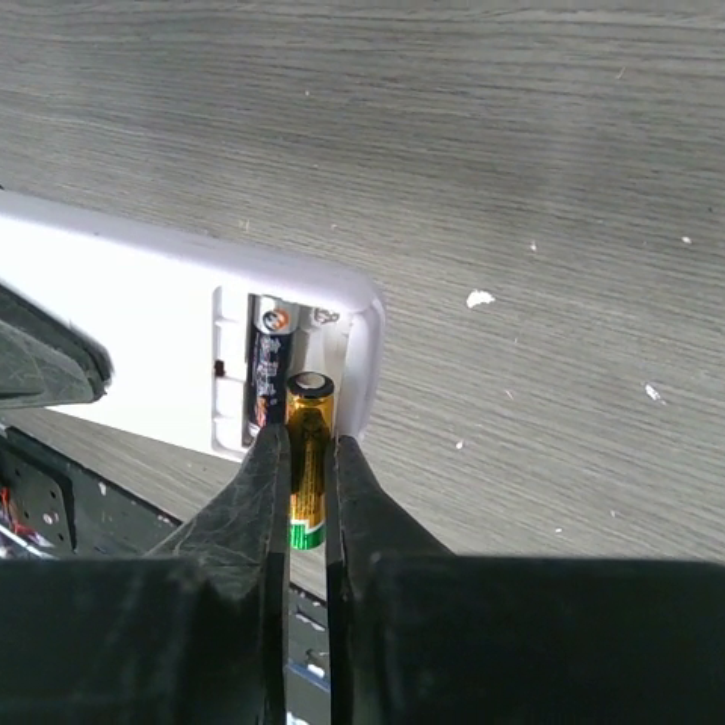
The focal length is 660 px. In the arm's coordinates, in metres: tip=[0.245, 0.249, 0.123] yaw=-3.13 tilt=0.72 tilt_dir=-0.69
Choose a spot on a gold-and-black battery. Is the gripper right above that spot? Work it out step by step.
Gold-and-black battery: pixel (310, 388)
Going straight down, the gripper lands at: (489, 304)
Gap right in the picture ≈ 0.003 m
Gap up in the picture ≈ 0.015 m, ignoring height (the point only appears below the landing spot because of the viewpoint)
Picture right, in the arm's axes = (cos(yaw), sin(yaw)) = (cos(-3.13), sin(-3.13)) = (-1.000, -0.012)
Picture up, in the arm's axes = (-sin(yaw), cos(yaw)) = (0.012, -1.000)
Move = gap right × picture right + gap up × picture up = 0.003 × (-1.000, -0.012) + 0.015 × (0.012, -1.000) = (-0.003, -0.015) m
Target = tip + move = (0.245, 0.249) + (-0.003, -0.015) = (0.242, 0.234) m
Length of the move = √((-0.003)² + (-0.015)²) = 0.015 m
Lined up (within 0.02 m)? 0.015 < 0.02, so yes
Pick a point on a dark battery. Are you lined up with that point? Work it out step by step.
Dark battery: pixel (275, 316)
Going straight down, the gripper lands at: (489, 304)
Gap right in the picture ≈ -0.006 m
Gap up in the picture ≈ 0.030 m
Picture right, in the arm's axes = (cos(yaw), sin(yaw)) = (cos(-3.13), sin(-3.13)) = (-1.000, -0.012)
Picture up, in the arm's axes = (-sin(yaw), cos(yaw)) = (0.012, -1.000)
Move = gap right × picture right + gap up × picture up = -0.006 × (-1.000, -0.012) + 0.030 × (0.012, -1.000) = (0.006, -0.030) m
Target = tip + move = (0.245, 0.249) + (0.006, -0.030) = (0.251, 0.219) m
Length of the move = √(0.006² + (-0.030)²) = 0.031 m
Lined up (within 0.02 m)? 0.031 ≥ 0.02, so no
